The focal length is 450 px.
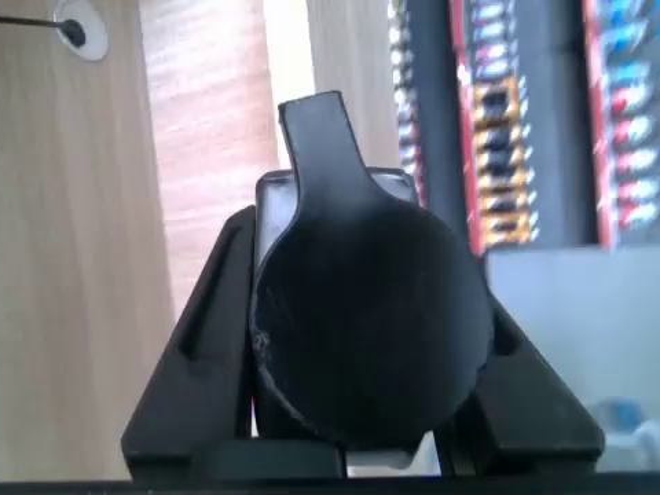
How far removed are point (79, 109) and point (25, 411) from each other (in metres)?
0.270

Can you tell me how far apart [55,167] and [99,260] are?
95 mm

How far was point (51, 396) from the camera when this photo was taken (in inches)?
14.07

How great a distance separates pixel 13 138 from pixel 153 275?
192 millimetres

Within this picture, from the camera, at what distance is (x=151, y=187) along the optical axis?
18.79 inches

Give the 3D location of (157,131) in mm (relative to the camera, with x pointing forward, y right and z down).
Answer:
(468, -187, -126)

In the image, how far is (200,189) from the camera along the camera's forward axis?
0.454m

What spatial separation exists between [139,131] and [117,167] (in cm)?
5.3

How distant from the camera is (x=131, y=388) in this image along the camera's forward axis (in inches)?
17.25

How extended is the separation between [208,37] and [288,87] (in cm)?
23.4

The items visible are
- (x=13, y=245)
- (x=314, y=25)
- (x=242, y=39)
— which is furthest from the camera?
(x=242, y=39)

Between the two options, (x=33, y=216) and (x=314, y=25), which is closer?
(x=314, y=25)

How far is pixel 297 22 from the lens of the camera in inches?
9.33

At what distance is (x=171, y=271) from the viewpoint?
0.489 metres

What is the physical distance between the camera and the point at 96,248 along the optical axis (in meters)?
0.408

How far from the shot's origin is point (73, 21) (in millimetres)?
394

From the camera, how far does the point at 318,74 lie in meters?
0.243

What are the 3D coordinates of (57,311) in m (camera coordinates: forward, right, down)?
(0.366, -0.237, 0.056)

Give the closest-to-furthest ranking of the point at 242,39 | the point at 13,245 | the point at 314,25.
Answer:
1. the point at 314,25
2. the point at 13,245
3. the point at 242,39

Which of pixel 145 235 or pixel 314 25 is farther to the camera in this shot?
pixel 145 235

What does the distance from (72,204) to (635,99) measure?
4.989 feet

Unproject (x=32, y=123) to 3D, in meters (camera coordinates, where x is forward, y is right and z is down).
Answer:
(0.354, -0.252, -0.106)

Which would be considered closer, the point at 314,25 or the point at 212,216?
the point at 314,25
